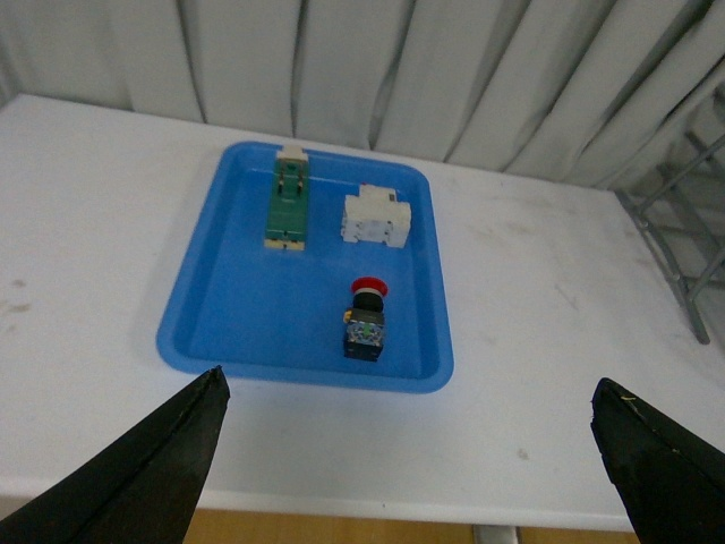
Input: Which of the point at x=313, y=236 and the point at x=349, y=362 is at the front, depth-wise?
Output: the point at x=349, y=362
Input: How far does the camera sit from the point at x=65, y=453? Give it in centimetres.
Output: 32.8 centimetres
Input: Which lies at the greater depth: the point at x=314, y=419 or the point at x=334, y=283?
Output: the point at x=334, y=283
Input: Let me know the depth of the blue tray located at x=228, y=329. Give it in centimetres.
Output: 42.2 centimetres
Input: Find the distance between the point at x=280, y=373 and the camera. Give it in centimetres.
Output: 37.1 centimetres
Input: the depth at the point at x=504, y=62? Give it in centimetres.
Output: 53.7 centimetres
